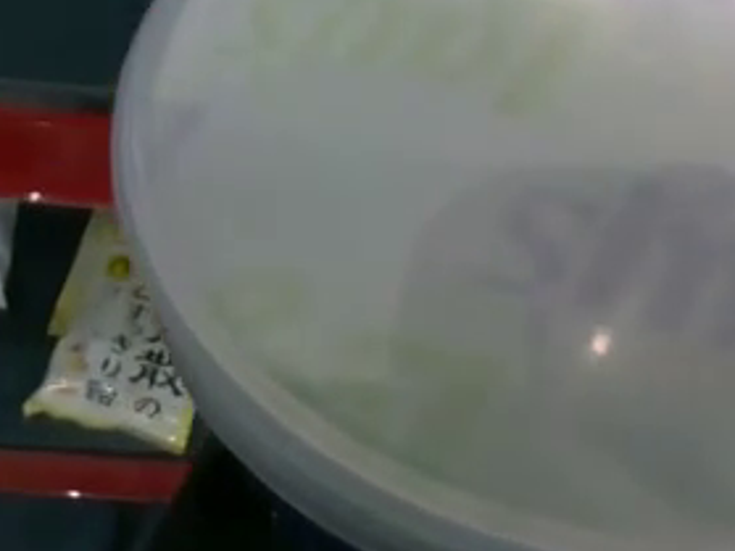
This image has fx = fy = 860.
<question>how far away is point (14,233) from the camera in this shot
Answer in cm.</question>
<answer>The camera is 79.1cm from point (14,233).</answer>
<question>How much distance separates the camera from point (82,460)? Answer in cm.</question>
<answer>Maybe 70.2cm.</answer>
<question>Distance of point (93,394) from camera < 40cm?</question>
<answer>no</answer>
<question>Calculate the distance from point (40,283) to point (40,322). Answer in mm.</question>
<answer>~38mm</answer>
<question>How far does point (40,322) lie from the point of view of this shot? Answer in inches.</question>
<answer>29.5in.</answer>
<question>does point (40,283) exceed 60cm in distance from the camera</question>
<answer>yes</answer>
